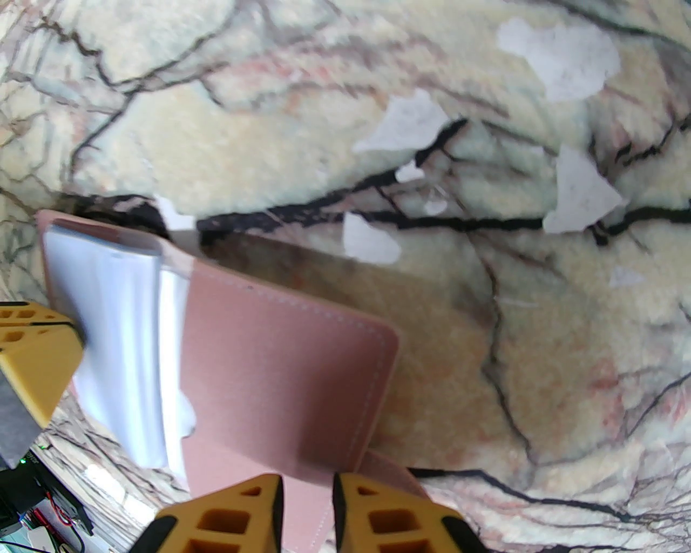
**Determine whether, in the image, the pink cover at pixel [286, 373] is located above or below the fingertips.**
above

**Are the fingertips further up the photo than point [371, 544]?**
yes

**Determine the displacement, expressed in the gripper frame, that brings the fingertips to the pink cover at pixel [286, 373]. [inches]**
0.3 to the left; 0.9 up; 0.5 forward

